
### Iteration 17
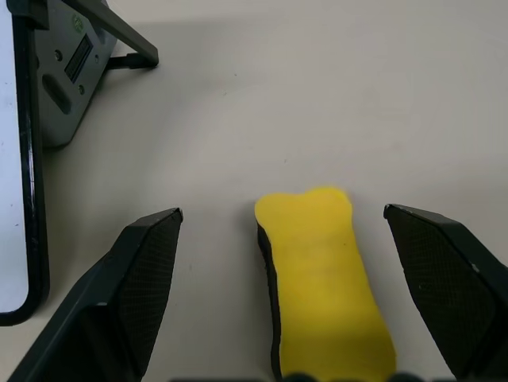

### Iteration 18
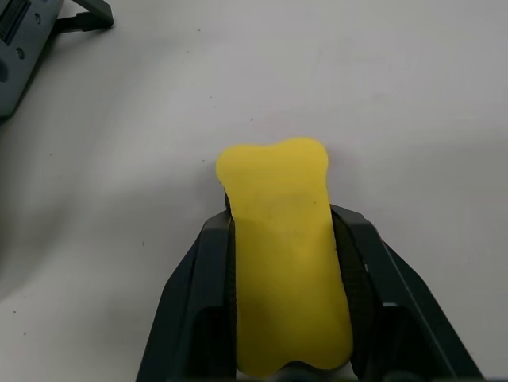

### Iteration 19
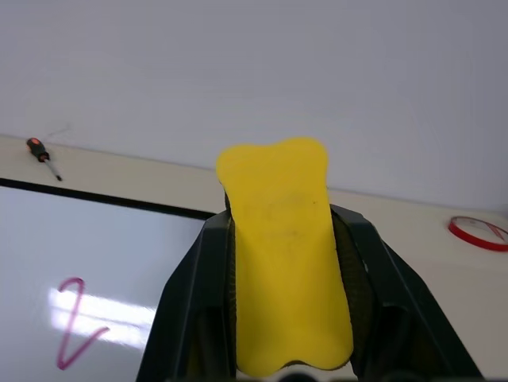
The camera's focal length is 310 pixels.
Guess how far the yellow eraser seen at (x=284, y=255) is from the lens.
86 millimetres
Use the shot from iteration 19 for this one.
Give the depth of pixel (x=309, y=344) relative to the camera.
77 millimetres
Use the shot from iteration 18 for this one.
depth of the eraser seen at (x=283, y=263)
84 millimetres
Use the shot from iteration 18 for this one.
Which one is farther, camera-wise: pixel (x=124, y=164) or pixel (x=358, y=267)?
Pixel (x=124, y=164)
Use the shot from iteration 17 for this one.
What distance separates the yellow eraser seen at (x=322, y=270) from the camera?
107 millimetres
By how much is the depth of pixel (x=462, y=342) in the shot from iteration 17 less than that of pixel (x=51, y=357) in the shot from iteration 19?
62 millimetres
